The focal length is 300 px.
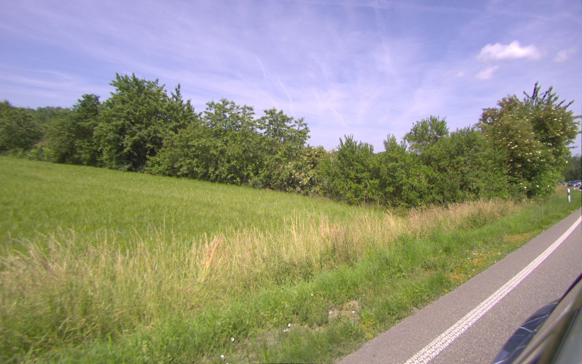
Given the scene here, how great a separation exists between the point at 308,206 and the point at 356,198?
4724 millimetres

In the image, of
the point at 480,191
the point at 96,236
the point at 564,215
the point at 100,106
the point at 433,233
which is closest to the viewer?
the point at 96,236

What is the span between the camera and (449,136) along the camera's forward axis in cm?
1889

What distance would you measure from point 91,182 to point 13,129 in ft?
84.8

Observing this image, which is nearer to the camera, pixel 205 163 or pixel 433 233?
pixel 433 233

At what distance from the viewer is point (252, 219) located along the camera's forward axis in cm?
1149

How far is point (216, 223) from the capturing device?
10.2 meters

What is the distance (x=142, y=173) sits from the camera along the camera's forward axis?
91.1 ft

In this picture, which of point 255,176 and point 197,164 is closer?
point 255,176

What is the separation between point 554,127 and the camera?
19626 mm

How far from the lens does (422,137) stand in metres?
19.9

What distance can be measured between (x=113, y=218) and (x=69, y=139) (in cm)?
2590

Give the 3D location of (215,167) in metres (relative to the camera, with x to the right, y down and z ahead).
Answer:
(-5.77, -0.81, 24.11)

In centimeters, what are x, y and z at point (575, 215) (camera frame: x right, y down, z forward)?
(1232, 152, 1284)

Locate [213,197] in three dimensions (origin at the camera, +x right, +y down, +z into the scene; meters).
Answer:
(-4.12, 1.00, 16.86)

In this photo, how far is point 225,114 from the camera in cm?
2416

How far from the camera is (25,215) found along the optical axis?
9.17 metres

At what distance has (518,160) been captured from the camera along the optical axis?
19301 mm

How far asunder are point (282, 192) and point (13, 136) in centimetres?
3502

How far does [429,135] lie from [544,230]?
11.9m

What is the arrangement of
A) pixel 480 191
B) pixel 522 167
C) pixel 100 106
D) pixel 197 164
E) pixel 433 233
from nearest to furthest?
1. pixel 433 233
2. pixel 480 191
3. pixel 522 167
4. pixel 197 164
5. pixel 100 106

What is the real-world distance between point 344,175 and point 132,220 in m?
14.2
